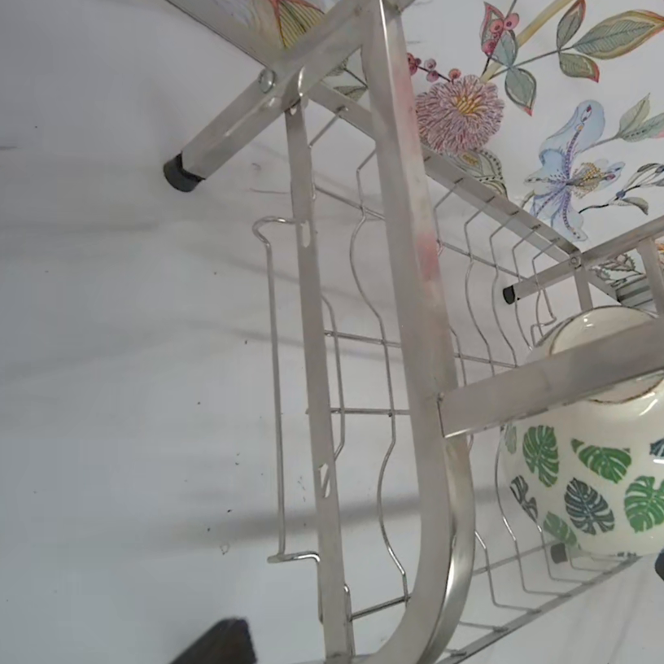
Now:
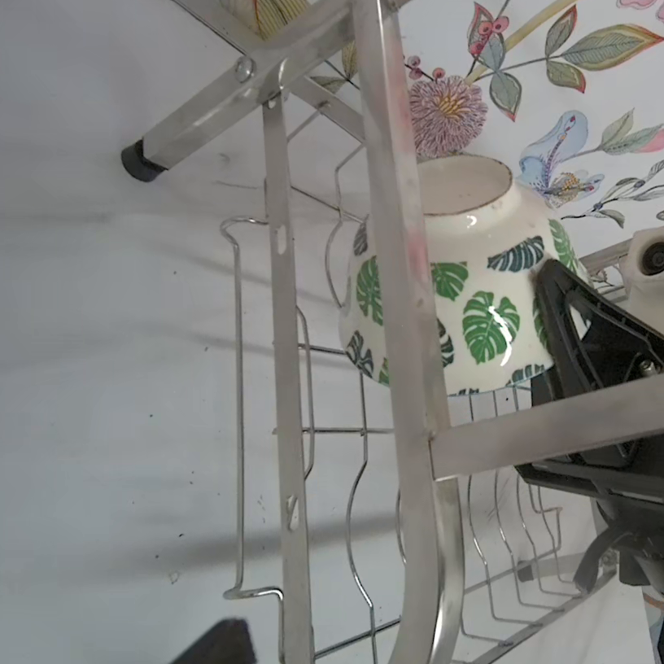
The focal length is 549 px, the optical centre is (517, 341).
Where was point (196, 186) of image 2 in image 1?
[232, 194]
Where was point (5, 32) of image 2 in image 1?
[58, 64]
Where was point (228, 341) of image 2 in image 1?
[264, 334]
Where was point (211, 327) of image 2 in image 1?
[248, 323]
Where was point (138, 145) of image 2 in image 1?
[178, 158]
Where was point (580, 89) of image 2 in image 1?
[594, 78]
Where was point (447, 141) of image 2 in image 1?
[466, 140]
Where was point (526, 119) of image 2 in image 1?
[542, 112]
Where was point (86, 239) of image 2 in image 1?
[135, 245]
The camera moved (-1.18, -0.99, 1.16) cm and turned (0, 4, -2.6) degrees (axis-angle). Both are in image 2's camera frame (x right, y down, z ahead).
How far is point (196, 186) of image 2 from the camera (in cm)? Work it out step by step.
In image 1: (232, 194)
Lens distortion: small, but non-square pixels can throw off triangulation
Estimated depth ~ 28.5 cm
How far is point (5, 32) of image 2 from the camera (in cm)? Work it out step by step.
In image 1: (58, 64)
Lens distortion: small, but non-square pixels can throw off triangulation
Estimated depth ~ 22.4 cm
